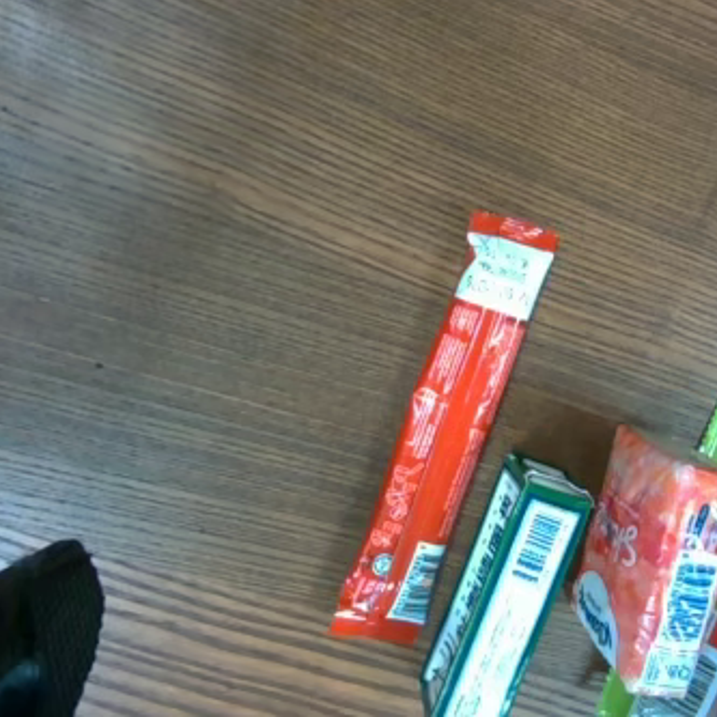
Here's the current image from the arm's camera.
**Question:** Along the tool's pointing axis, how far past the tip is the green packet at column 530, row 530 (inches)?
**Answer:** 4.0 in in the pointing direction.

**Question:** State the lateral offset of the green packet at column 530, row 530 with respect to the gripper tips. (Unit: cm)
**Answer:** Estimate: 2.6 cm right.

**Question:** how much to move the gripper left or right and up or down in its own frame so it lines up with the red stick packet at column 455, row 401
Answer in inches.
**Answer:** It's 0.1 in right and 2.1 in down.

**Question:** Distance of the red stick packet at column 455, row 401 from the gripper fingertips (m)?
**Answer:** Around 0.144 m, I'd say.

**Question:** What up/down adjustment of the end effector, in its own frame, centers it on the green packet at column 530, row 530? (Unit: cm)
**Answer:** You'd move 8.3 cm down.

